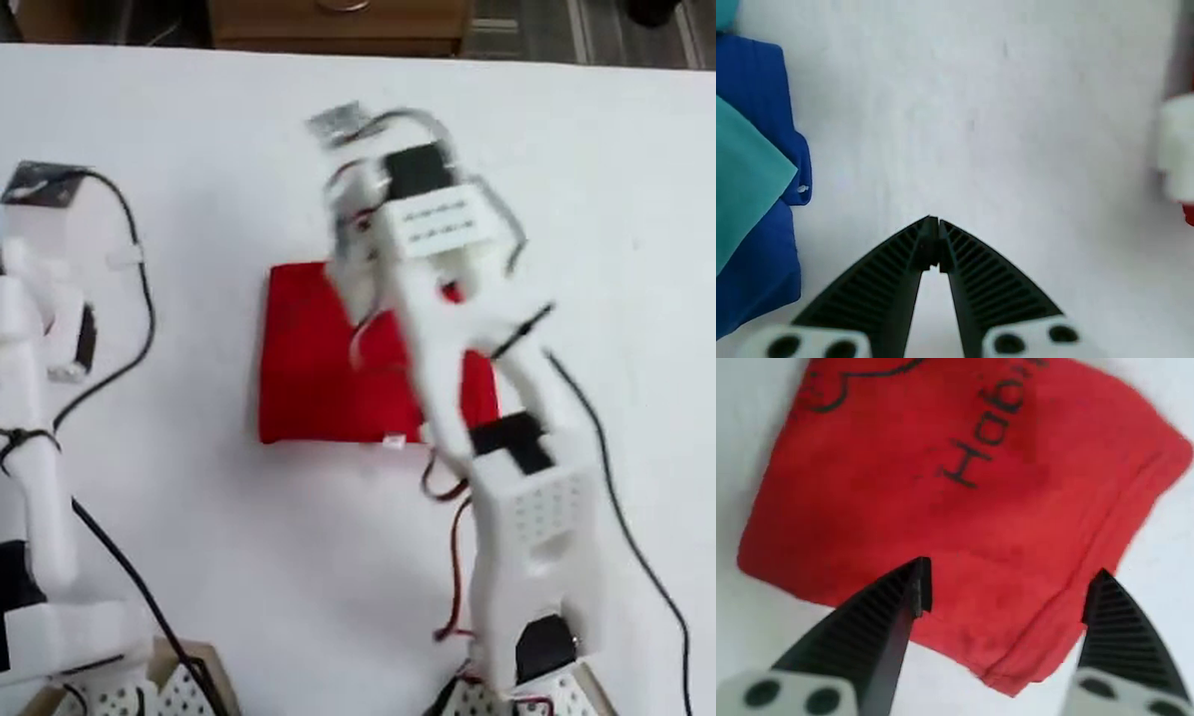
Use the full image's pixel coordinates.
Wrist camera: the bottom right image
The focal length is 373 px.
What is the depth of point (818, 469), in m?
0.16
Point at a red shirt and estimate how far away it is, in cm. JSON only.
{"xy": [960, 492], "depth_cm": 16.2}
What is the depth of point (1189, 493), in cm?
17.9
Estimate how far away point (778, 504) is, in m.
0.17
